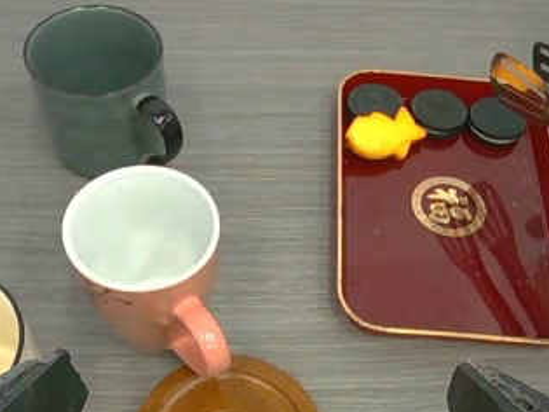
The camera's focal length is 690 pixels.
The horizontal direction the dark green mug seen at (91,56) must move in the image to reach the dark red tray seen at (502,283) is right.
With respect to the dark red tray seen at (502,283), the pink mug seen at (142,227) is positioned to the left in the frame.
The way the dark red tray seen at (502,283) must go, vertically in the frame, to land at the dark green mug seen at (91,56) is up.
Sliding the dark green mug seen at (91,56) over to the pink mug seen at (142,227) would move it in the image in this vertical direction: down.
